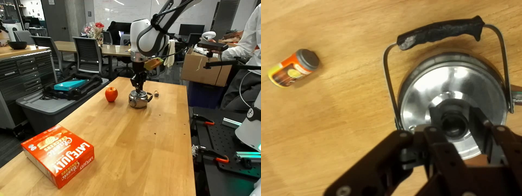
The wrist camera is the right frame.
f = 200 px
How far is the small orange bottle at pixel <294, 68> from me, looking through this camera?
9.1 in.
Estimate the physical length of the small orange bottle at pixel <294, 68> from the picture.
2.3 in.
